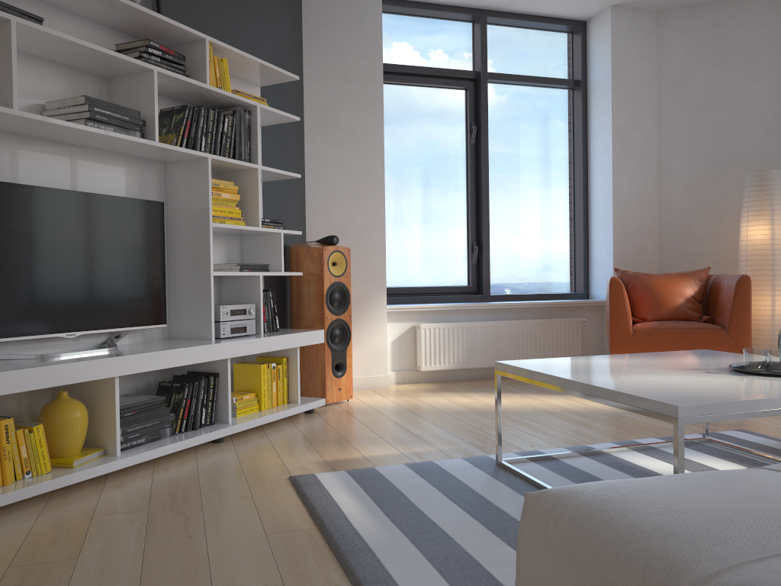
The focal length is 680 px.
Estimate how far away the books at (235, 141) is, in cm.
381.0
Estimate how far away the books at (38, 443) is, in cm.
258.5
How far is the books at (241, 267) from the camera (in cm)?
386.1
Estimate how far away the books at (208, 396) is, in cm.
346.1
